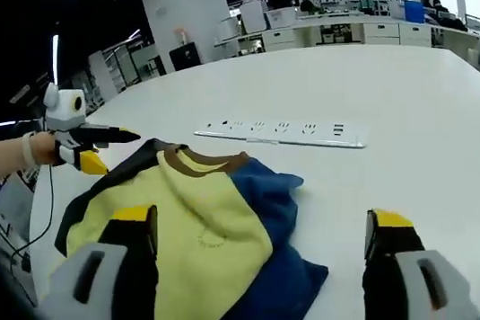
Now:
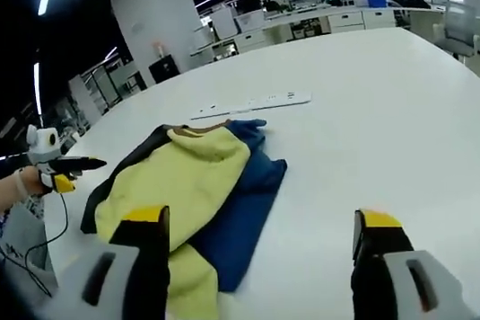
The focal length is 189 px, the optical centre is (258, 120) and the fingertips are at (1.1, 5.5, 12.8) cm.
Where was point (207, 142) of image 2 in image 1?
[203, 198]
